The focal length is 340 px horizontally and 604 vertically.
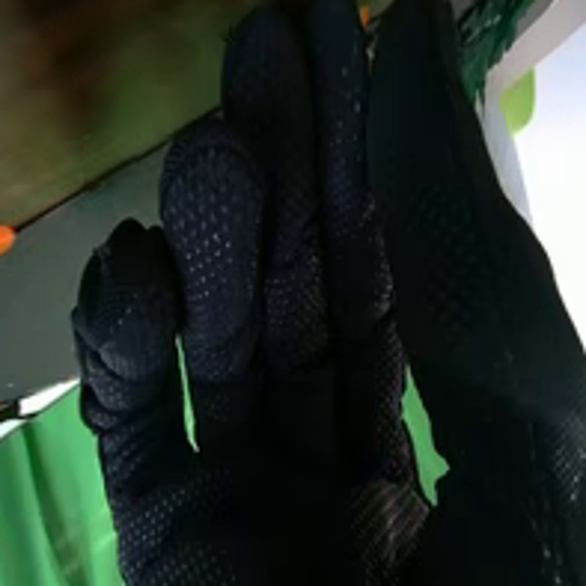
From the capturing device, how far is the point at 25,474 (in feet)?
3.906

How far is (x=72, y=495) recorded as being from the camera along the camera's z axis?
1.231 m

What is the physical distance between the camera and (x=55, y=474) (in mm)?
1224

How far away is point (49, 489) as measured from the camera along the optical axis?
1213 mm

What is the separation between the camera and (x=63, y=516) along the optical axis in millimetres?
1216

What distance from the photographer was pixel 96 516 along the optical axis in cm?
124.4

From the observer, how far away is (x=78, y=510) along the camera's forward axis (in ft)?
4.040

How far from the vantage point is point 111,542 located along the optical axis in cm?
124.8

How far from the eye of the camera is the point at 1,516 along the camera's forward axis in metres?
1.155
